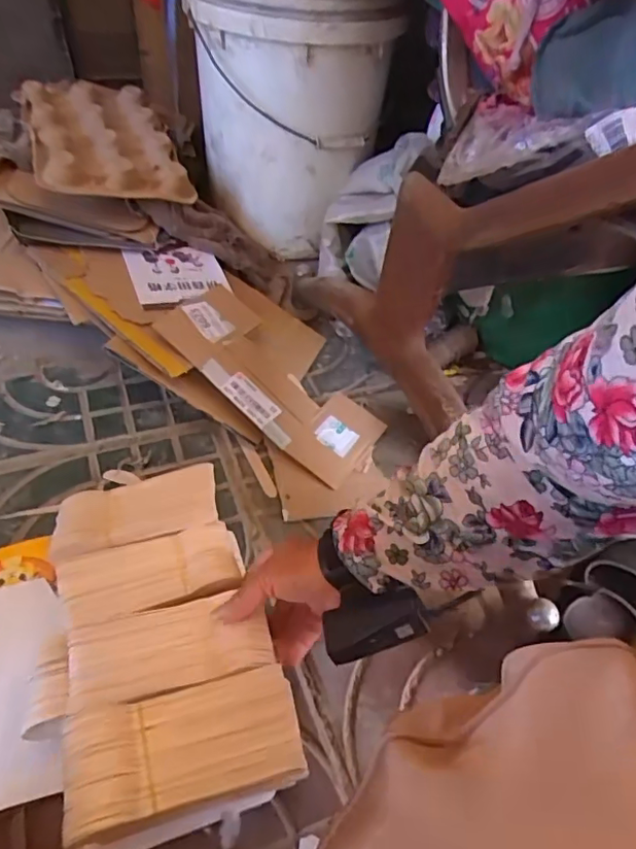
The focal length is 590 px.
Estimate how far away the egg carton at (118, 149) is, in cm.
101.7
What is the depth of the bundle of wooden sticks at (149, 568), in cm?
56.1
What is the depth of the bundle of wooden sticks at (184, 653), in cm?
48.1
